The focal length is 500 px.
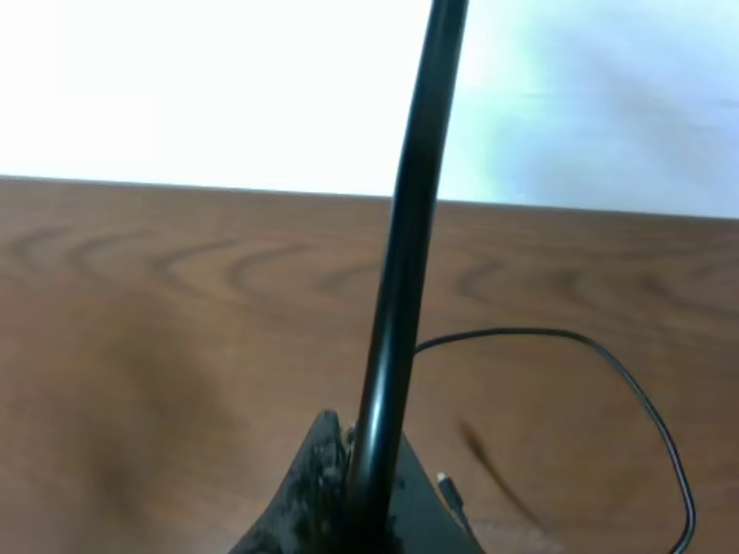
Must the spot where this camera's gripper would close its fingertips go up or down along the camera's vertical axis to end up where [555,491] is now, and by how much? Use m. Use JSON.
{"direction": "down", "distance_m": 0.141}

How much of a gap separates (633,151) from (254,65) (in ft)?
1.05

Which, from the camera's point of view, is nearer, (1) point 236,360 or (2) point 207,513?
(2) point 207,513

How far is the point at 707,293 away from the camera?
0.46 m

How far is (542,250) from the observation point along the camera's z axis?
0.50 metres

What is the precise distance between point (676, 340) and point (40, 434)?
61.2 centimetres

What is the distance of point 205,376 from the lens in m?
0.49

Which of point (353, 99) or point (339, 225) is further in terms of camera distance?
point (339, 225)

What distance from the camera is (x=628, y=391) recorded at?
43.6cm

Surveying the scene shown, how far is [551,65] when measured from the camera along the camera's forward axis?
14.06 inches

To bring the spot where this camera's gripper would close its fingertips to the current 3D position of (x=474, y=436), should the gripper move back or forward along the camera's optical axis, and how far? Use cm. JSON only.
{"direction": "forward", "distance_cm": 34.3}

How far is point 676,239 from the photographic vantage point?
483 millimetres

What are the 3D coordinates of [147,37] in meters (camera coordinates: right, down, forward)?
(-0.175, -0.189, 0.381)

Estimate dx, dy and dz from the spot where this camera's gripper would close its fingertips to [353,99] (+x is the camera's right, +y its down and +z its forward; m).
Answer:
(-0.009, -0.182, 0.317)

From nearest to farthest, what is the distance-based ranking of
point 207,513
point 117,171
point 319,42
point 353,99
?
point 319,42 → point 353,99 → point 207,513 → point 117,171

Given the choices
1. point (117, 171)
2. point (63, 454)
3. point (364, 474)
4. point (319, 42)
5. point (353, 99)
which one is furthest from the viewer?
point (117, 171)

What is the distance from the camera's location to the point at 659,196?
47.3 cm

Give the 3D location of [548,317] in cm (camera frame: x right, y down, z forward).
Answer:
(16.5, 3.8, 47.0)

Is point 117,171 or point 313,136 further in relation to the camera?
point 117,171

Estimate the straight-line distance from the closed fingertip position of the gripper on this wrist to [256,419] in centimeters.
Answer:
39.9

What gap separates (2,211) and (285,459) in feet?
1.61

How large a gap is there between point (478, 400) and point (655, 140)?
0.853 feet

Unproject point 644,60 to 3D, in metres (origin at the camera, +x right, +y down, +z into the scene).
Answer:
(0.185, -0.146, 0.344)

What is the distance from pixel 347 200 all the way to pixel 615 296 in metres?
0.28

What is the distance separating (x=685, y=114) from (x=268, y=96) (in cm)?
32.6

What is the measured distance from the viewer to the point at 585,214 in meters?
0.51

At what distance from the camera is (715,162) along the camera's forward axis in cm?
42.3
